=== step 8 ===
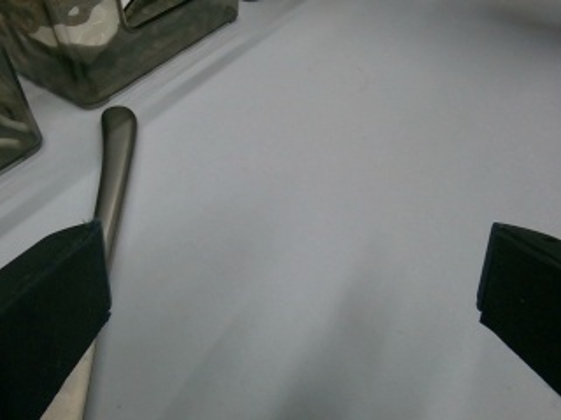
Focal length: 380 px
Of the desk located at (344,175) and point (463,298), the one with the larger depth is the desk located at (344,175).
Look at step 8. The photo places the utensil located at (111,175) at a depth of 17.4 cm.
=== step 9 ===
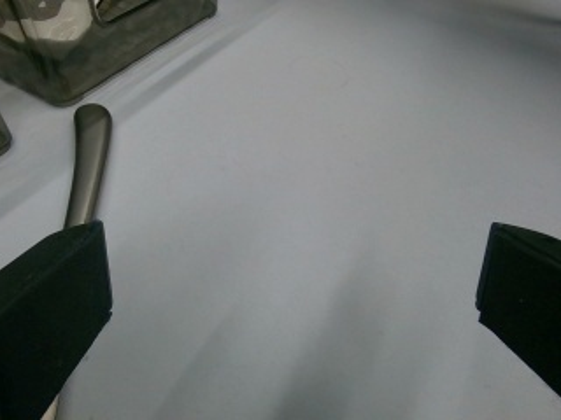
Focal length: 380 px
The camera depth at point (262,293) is 15.1 cm.
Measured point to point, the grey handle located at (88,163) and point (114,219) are 3.3 cm apart.
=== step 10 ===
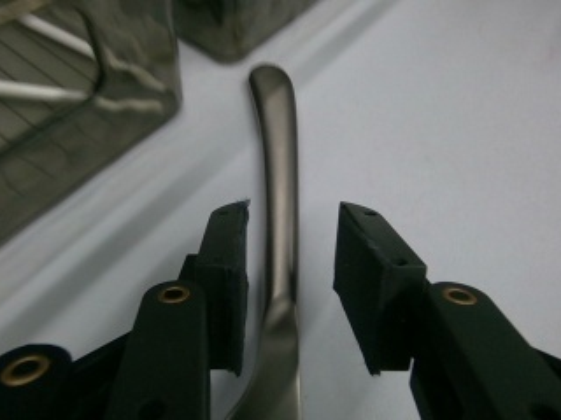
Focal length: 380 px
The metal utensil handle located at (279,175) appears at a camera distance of 14.1 cm.
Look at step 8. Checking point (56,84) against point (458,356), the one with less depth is point (458,356).
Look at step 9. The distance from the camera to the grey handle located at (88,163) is 17.2 cm.
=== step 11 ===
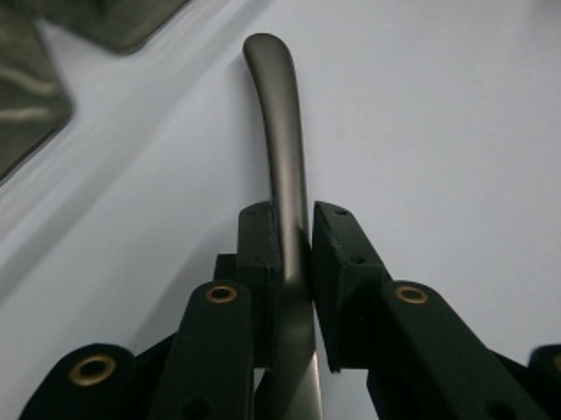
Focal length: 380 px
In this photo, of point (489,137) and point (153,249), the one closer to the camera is point (153,249).
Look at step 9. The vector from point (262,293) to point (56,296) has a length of 9.3 cm.
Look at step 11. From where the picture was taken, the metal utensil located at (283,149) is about 11.0 cm away.
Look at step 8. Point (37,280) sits 6.0 cm from the camera.
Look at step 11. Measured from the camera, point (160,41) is 16.3 cm away.
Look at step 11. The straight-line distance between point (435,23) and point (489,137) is 6.9 cm.
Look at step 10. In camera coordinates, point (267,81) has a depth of 16.3 cm.
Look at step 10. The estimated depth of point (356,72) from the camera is 18.1 cm.
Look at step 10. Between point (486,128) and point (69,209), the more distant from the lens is point (486,128).
